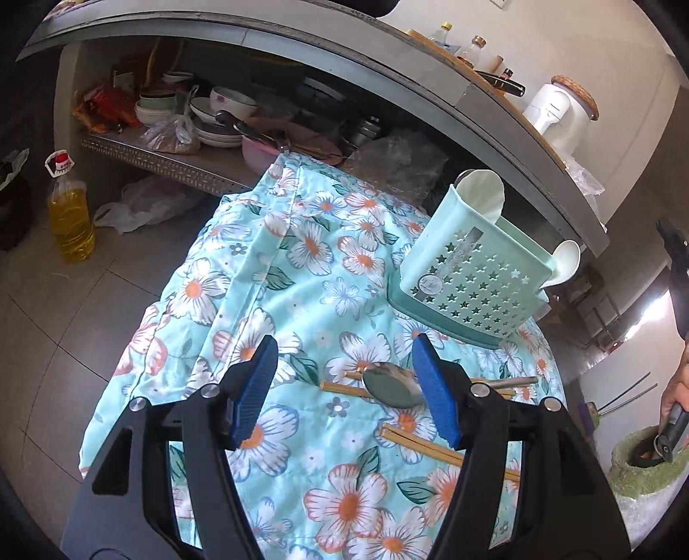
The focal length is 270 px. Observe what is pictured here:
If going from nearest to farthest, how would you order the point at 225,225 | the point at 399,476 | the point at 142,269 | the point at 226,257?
the point at 399,476 < the point at 226,257 < the point at 225,225 < the point at 142,269

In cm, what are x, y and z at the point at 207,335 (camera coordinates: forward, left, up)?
(18.0, 10.7, -4.7)

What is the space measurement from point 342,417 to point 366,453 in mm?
35

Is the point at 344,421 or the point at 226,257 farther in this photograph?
the point at 226,257

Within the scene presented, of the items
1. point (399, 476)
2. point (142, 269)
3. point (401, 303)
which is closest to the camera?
point (399, 476)

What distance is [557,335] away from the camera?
2005 millimetres

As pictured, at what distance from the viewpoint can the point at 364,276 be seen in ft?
0.954

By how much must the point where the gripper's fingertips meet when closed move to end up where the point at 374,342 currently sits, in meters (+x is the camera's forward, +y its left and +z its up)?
(0.109, -0.027, -0.029)

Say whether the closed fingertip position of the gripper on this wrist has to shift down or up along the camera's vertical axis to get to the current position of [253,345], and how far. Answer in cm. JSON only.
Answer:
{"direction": "down", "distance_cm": 2.0}

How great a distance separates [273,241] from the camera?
24.1 centimetres

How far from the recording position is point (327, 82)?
650 mm

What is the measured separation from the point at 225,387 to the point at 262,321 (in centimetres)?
13.2

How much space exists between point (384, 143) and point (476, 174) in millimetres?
398

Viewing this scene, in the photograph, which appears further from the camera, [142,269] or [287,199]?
[142,269]

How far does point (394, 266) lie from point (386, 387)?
0.173 meters

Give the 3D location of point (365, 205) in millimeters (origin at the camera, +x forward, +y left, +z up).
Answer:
(384, -29, 102)

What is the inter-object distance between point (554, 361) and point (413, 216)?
1.322 ft

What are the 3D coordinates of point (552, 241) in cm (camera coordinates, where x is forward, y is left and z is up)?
(53.9, -54.4, 8.6)

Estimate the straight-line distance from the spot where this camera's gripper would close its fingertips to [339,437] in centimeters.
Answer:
9.3

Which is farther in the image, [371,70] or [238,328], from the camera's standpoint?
[371,70]

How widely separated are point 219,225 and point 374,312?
189mm

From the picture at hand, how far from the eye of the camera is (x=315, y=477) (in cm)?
14.0

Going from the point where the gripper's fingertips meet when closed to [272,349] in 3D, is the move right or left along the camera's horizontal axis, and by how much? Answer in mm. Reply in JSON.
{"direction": "left", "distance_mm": 32}

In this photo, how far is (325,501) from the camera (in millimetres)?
128

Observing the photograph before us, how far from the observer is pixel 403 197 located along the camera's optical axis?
0.608m

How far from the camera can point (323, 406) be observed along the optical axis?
180mm

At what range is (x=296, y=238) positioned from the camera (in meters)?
0.259
